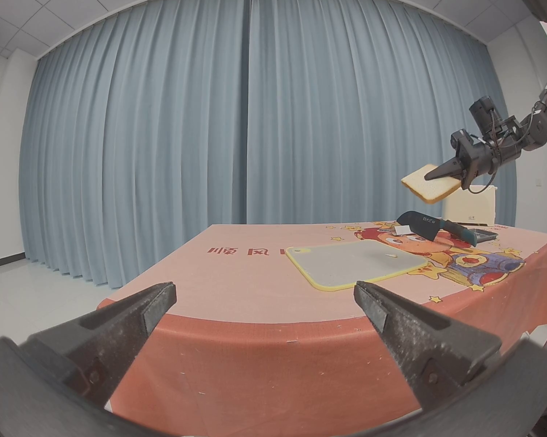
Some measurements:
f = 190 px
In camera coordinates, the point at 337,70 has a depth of 42.4 inches.
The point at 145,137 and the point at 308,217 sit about 51.7 inches from each other.
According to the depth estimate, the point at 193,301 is 9.0 inches from the camera.
